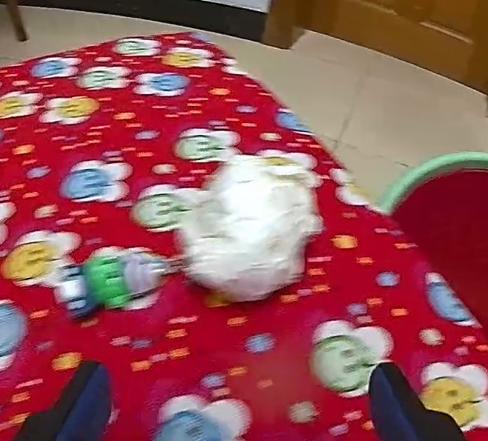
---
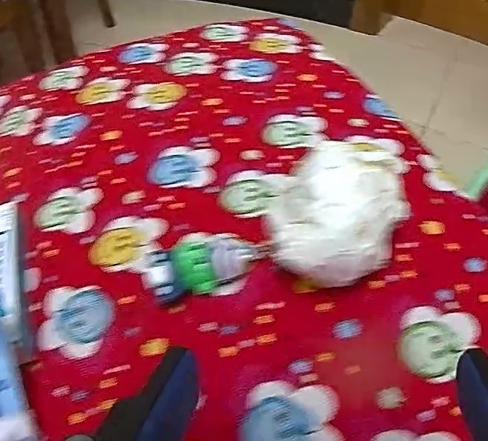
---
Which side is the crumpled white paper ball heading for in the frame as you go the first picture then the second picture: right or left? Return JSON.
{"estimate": "right"}
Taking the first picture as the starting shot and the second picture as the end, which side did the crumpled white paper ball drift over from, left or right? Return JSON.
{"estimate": "left"}
